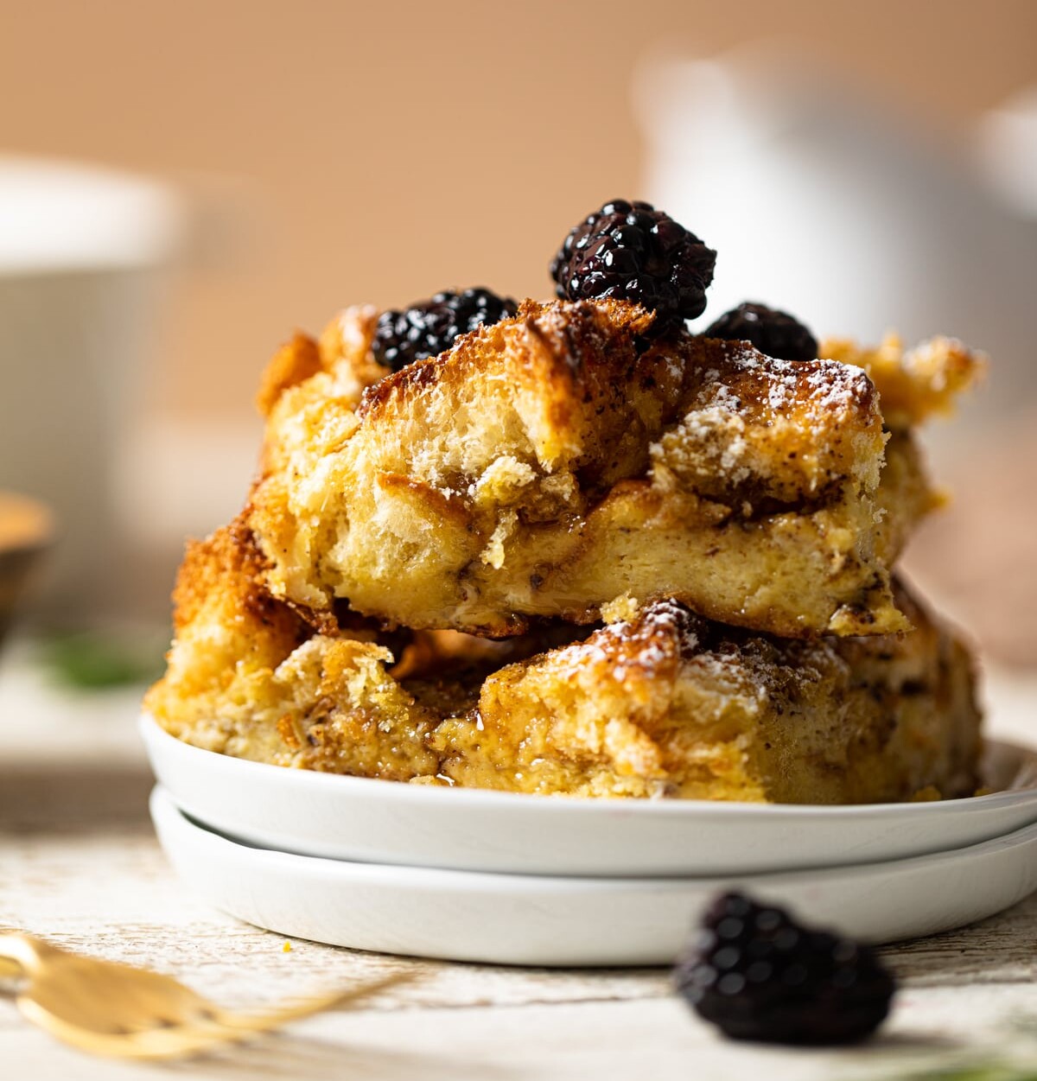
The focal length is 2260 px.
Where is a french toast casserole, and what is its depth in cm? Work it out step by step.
Location: (586, 551)
Edge pixels: (184, 564), (937, 506)
Span in the image = sqrt((937 - 184)^2 + (564 - 506)^2) = 755 px
True span: about 10.6 cm
Distance from the camera = focal length * true span / span in the image = 2260 * 10.6 / 755 = 31.7 cm
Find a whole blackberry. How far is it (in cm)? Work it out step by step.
Location: (782, 977)
Edge pixels: (689, 951), (887, 1007)
Span in the image = sqrt((887 - 689)^2 + (1007 - 951)^2) = 206 px
True span: about 2.5 cm
Distance from the camera = focal length * true span / span in the image = 2260 * 2.5 / 206 = 27.4 cm
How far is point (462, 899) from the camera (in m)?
0.293
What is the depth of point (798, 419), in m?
0.307
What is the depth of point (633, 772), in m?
0.297
